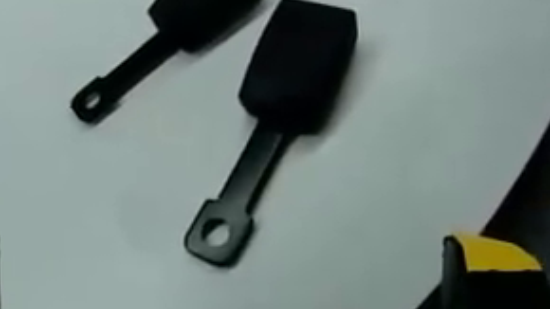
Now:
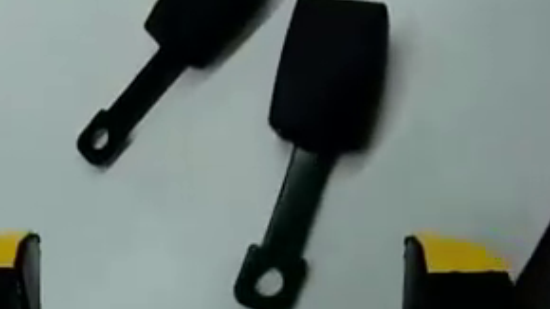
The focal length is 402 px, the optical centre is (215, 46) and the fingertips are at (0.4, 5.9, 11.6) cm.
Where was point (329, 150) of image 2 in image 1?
[289, 128]
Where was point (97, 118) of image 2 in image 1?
[93, 83]
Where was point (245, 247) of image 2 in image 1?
[201, 202]
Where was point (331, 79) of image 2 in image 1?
[297, 65]
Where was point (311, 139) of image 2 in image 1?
[274, 117]
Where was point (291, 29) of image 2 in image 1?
[270, 23]
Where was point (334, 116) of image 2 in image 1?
[297, 99]
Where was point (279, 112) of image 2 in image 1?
[248, 91]
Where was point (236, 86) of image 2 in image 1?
[218, 69]
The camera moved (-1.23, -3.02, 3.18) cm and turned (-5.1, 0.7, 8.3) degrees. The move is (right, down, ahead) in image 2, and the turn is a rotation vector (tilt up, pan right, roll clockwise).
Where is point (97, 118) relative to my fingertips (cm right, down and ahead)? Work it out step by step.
In image 1: (93, 83)
Lens distortion: small
Corrected for the turn = (93, 83) rotated by (5.1, -0.7, -8.3) degrees = (92, 65)
Parallax in y = 65 - 118 = -53 px
Pixels from centre = 65 - 46 = 19 px
Depth = (focal length * move down - pixels from centre * move ahead) / parallax = (402 * (-3.02) - 19 * 3.18) / (-53) = (-1214.04 - 60.42) / (-53) = -1274.46 / (-53) = 24.0 cm
Right of the camera ~ -7.3 cm
Down from the camera ~ 4.5 cm
From the fingertips = (right, down, depth) - fingertips = (-7.3, 4.5, 24.0) - (0.4, 5.9, 11.6) = (-7.7, -1.4, 12.4) cm
If I closed now, would that point be between the fingertips? no
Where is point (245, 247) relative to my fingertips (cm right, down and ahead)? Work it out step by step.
In image 1: (201, 202)
Lens distortion: too large to triangulate
Depth by eye ~ 17.4 cm
Right of the camera ~ 1.4 cm
Down from the camera ~ 9.5 cm
From the fingertips = (right, down, depth) - fingertips = (1.4, 9.5, 17.4) - (0.4, 5.9, 11.6) = (1.0, 3.6, 5.8) cm
If I closed now, would that point be between the fingertips? no
